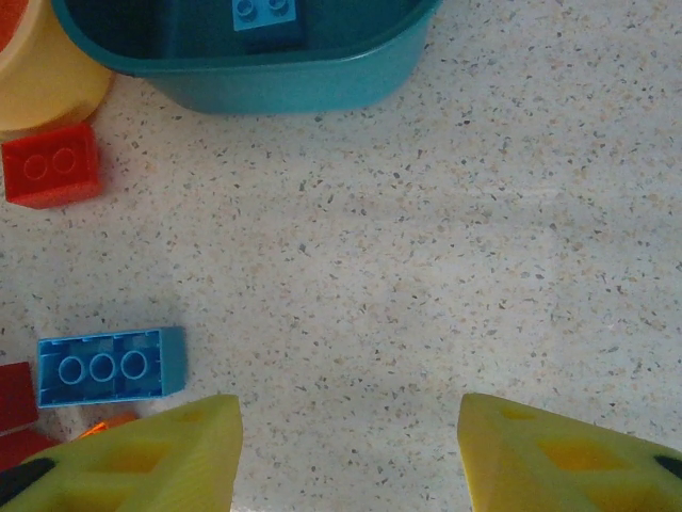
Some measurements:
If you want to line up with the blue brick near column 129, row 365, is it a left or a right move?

Left.

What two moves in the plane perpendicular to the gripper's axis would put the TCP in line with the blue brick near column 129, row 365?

Left: 10.1 cm, then down: 5.7 cm.

